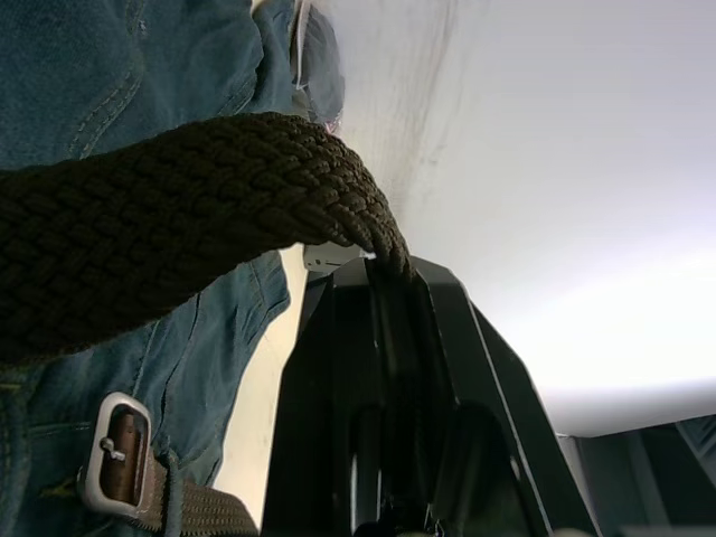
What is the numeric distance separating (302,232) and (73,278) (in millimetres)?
42

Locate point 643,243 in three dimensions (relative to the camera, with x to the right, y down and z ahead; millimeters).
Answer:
(610, -50, 932)

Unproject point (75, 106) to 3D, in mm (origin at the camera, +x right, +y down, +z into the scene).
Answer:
(-107, -61, 166)

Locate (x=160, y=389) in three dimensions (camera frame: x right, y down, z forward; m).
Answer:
(-0.118, 0.074, 0.265)

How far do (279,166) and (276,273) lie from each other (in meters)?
0.436

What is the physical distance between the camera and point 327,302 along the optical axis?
0.073m

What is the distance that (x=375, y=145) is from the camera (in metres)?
0.813

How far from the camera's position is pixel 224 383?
39.2 cm

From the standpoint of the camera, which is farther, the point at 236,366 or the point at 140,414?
the point at 236,366

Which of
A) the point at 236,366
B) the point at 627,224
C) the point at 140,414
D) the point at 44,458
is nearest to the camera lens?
the point at 44,458

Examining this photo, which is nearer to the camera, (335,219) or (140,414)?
(335,219)

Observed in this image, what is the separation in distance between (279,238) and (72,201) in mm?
39

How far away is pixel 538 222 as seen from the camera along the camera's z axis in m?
0.922

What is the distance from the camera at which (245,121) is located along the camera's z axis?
0.077 metres

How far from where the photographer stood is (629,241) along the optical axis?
0.935 meters

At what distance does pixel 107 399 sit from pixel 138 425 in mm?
23

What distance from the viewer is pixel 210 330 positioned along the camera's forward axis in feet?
1.134

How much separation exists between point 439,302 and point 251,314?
0.388 m

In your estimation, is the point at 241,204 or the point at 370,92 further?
the point at 370,92

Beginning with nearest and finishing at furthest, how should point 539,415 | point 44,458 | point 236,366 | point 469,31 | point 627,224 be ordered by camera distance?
point 539,415 < point 44,458 < point 236,366 < point 469,31 < point 627,224

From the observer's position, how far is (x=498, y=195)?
2.876 ft

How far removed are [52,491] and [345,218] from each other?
18.5cm

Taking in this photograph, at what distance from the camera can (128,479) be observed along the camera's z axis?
19.9 cm
